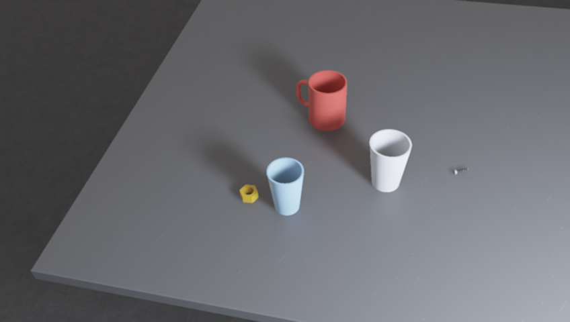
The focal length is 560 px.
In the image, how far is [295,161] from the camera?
104.6 centimetres

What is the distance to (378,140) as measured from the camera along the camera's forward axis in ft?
3.584

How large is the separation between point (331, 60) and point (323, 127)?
26.6 cm

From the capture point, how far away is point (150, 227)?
3.531 ft

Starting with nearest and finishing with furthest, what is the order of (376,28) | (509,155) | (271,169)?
(271,169) → (509,155) → (376,28)

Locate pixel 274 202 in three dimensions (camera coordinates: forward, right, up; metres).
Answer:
(1.076, -0.020, -0.081)

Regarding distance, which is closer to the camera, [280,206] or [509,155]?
[280,206]

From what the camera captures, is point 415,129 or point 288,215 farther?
point 415,129

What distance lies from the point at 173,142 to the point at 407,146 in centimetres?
51.6

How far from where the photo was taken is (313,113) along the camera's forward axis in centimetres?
123.0

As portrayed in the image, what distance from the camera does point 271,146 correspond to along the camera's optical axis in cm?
122.0

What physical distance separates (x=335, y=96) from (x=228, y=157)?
263 millimetres

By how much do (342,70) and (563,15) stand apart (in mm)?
663

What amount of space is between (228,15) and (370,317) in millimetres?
1010

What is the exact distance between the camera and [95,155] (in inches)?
91.02

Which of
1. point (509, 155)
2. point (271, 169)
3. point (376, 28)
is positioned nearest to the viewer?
point (271, 169)

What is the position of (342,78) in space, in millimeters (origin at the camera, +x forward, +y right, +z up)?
(1217, 126, 182)

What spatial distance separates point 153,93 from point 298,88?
0.372 m

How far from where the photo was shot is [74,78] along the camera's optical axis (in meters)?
2.690

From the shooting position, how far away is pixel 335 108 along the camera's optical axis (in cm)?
120.5

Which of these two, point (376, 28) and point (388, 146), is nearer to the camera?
point (388, 146)

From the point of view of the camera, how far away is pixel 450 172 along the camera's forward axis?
114.8 cm

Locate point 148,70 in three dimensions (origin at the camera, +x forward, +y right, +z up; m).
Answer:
(2.709, -0.664, 0.441)
